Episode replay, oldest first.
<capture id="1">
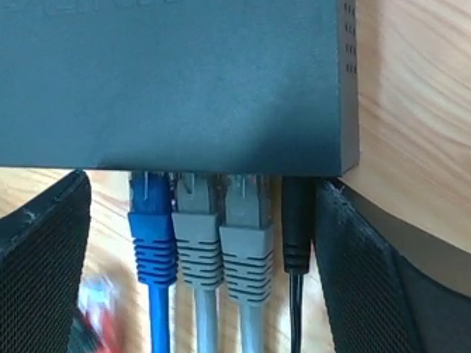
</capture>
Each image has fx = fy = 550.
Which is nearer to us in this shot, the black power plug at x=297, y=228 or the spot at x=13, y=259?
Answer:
the spot at x=13, y=259
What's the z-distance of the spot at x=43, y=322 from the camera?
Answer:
around 10.9 centimeters
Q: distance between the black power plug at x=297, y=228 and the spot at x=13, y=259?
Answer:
around 7.6 centimeters
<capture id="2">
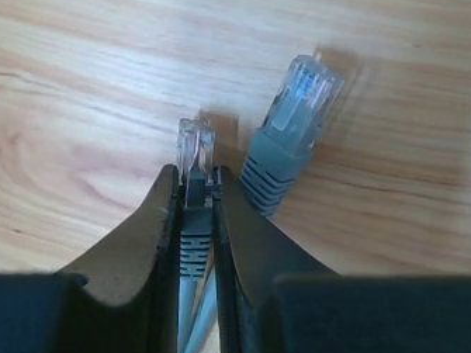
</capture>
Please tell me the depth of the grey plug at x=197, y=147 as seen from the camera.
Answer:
around 14.4 centimeters
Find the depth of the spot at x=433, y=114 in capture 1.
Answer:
around 14.0 centimeters
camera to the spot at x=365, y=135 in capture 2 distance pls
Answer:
around 13.5 centimeters
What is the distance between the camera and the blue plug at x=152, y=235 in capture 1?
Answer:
around 15.6 centimeters
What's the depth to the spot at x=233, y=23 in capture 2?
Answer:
around 13.9 centimeters
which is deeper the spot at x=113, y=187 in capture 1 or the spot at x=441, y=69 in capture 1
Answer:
the spot at x=113, y=187 in capture 1
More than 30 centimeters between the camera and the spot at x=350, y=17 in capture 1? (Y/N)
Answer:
N
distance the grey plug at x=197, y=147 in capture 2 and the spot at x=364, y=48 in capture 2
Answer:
around 4.9 centimeters
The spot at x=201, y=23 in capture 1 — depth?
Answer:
around 13.0 centimeters
